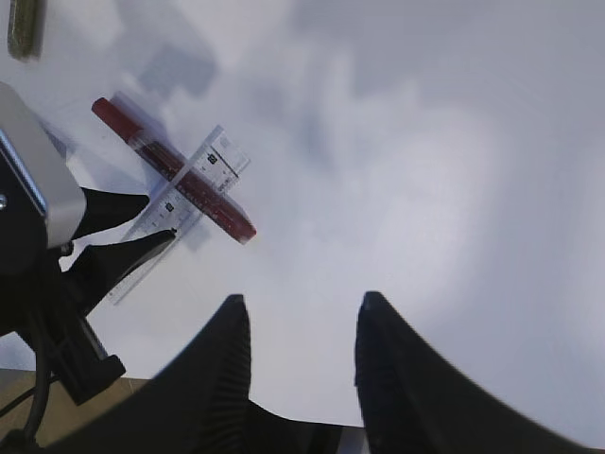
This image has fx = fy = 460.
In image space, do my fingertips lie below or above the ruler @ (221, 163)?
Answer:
Below
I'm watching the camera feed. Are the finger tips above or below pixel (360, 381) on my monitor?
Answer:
Above
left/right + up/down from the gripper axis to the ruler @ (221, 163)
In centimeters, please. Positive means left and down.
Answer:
[4.6, 2.0]
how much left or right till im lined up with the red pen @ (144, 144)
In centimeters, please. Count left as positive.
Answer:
9.4
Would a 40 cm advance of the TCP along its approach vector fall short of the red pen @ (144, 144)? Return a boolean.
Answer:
False
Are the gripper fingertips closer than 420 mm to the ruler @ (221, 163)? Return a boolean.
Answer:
True
